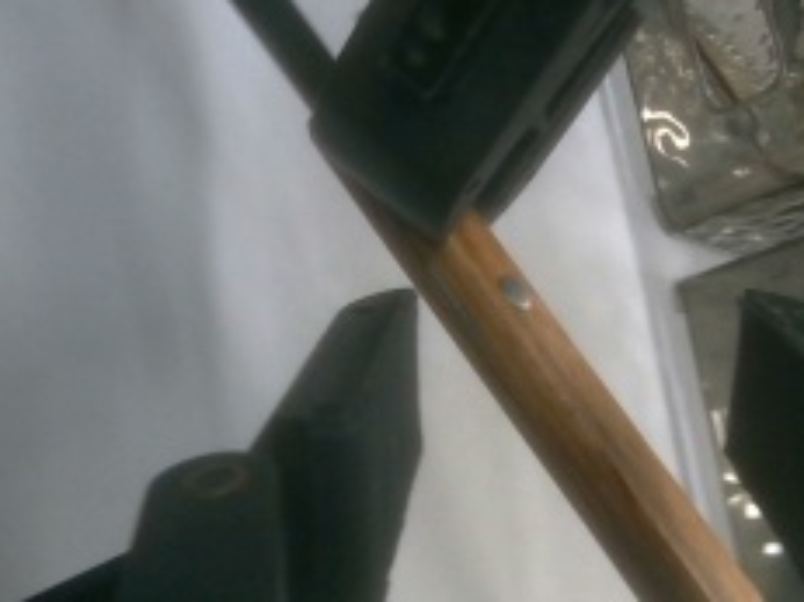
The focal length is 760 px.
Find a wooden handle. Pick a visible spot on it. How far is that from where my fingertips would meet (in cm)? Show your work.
Where the fingertips would meet: at (566, 340), depth ~ 11.2 cm
Wooden handle: at (670, 555), depth ~ 10.1 cm
Forward = object depth - fingertip depth = 10.1 - 11.2 = -1.1 cm
Right of the fingertips ~ 1.3 cm
Down from the fingertips ~ 2.8 cm
Straight-line distance = sqrt(forward**2 + right**2 + down**2) = sqrt((-1.1)**2 + 1.3**2 + 2.8**2) = 3.3 cm
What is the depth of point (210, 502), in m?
0.06
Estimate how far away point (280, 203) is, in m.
0.15
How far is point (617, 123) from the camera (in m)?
0.30
